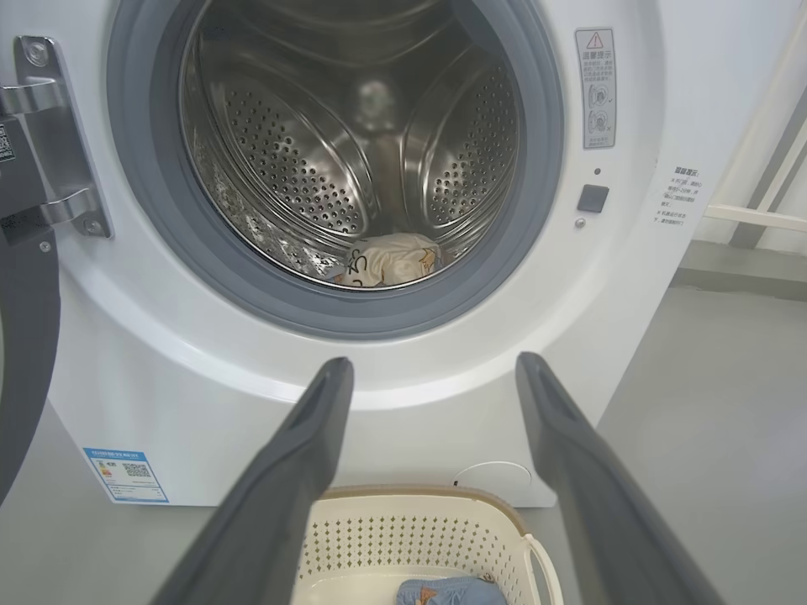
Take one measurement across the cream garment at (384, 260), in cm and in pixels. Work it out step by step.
Actual size ≈ 12.2 cm
Endpoints: (346, 263), (439, 256)
Apparent size = sqrt((439 - 346)^2 + (263 - 256)^2) = 93 px
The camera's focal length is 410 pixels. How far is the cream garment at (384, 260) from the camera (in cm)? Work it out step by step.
Depth = focal length * actual size / apparent size = 410 * 12.2 / 93 = 53.8 cm
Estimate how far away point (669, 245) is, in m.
0.341
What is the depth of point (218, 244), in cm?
34.7
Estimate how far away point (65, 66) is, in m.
0.240
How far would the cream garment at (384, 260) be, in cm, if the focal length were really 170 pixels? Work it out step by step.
Depth = focal length * actual size / apparent size = 170 * 12.2 / 93 = 22.3 cm
